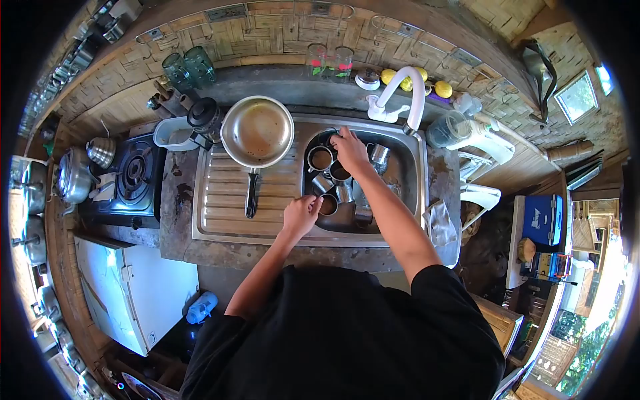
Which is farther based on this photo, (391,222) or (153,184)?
(153,184)

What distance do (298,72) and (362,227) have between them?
518 millimetres

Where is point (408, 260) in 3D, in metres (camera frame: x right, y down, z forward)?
(0.155, 0.091, 0.337)

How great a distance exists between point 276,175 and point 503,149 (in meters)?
0.984

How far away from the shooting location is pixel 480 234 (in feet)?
5.088

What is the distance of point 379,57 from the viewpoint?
435 mm

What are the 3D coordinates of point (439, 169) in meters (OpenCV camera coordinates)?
(0.406, -0.138, 0.621)

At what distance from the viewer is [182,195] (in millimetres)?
537

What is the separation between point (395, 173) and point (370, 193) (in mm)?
296

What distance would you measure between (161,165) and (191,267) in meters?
0.943

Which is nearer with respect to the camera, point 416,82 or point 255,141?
point 416,82

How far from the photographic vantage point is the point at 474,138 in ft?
2.010

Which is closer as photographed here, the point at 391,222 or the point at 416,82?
the point at 416,82

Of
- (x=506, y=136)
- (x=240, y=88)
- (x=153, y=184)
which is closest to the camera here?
(x=240, y=88)

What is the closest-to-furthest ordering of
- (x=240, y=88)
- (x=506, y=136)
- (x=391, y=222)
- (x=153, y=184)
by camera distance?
(x=391, y=222), (x=240, y=88), (x=153, y=184), (x=506, y=136)

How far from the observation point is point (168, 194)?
0.525 meters

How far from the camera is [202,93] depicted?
45.4 centimetres

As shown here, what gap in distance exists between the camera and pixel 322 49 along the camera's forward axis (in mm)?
402

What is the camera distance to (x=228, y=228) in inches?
21.58

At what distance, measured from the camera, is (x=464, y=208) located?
129.8 cm

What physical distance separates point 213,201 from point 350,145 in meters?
0.417

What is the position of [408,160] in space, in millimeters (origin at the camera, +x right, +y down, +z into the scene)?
(296, -166, 644)

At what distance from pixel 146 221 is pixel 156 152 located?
0.430 m
